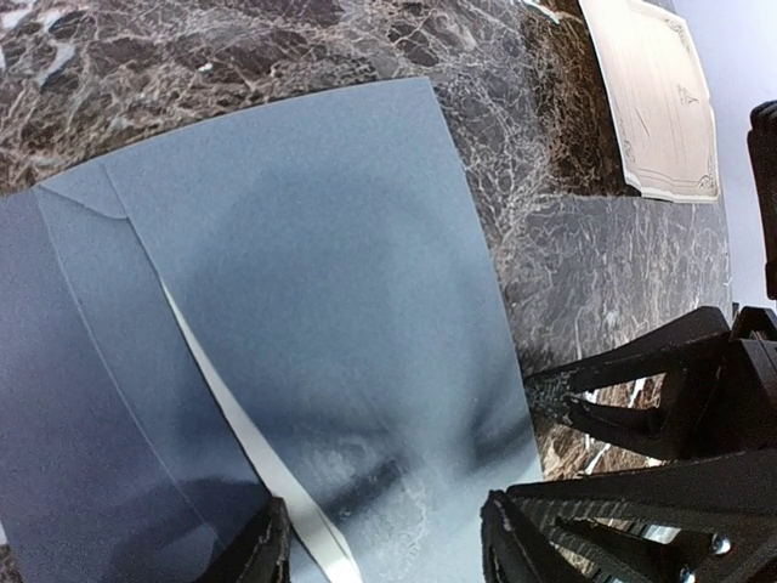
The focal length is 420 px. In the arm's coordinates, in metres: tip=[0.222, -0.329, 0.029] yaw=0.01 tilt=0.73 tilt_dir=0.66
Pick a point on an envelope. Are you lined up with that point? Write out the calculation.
Envelope: pixel (251, 296)
Where the gripper would land if it went straight down: (358, 494)
Gap right in the picture ~ -0.026 m
Gap up in the picture ~ 0.054 m
Picture right, in the arm's axes = (cos(yaw), sin(yaw)) = (cos(0.01), sin(0.01)) = (1.000, 0.010)
Picture up, in the arm's axes = (-sin(yaw), cos(yaw)) = (-0.010, 1.000)
Move = gap right * picture right + gap up * picture up = -0.026 * (1.000, 0.010) + 0.054 * (-0.010, 1.000) = (-0.027, 0.054) m
New position = tip + move = (0.222, -0.329) + (-0.027, 0.054) = (0.195, -0.275) m
Length of the move = sqrt((-0.027)**2 + 0.054**2) = 0.060 m
Lined up (within 0.02 m)? 0.060 >= 0.02, so no
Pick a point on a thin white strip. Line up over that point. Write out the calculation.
Thin white strip: pixel (319, 535)
Where the gripper would land if it went straight down: (358, 494)
Gap right in the picture ~ -0.012 m
Gap up in the picture ~ -0.010 m
Picture right, in the arm's axes = (cos(yaw), sin(yaw)) = (cos(0.01), sin(0.01)) = (1.000, 0.010)
Picture up, in the arm's axes = (-sin(yaw), cos(yaw)) = (-0.010, 1.000)
Move = gap right * picture right + gap up * picture up = -0.012 * (1.000, 0.010) + (-0.010) * (-0.010, 1.000) = (-0.012, -0.010) m
New position = tip + move = (0.222, -0.329) + (-0.012, -0.010) = (0.210, -0.339) m
Length of the move = sqrt((-0.012)**2 + (-0.010)**2) = 0.016 m
Lined up before moving (within 0.02 m)? 0.016 < 0.02, so yes
